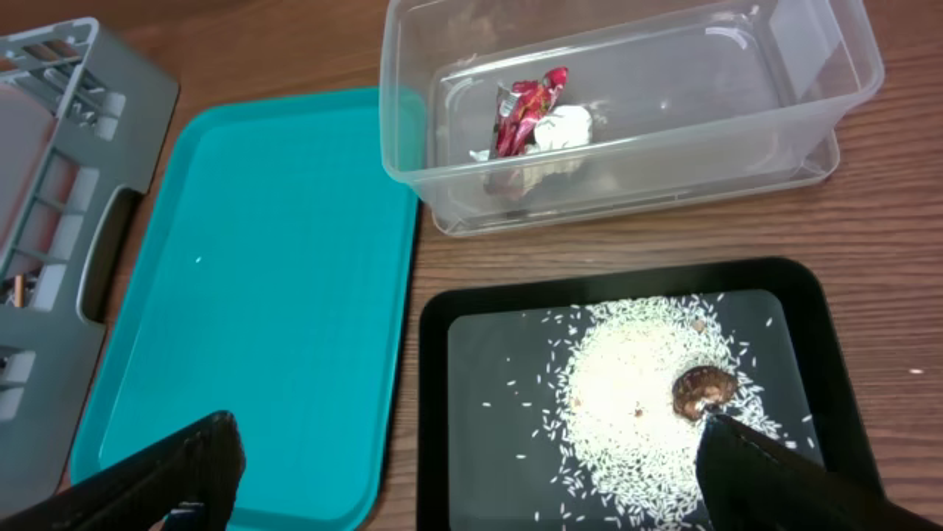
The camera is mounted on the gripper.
the teal tray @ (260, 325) lateral side vs the fingertips: left
the teal tray axial distance ahead of gripper (inches): 12
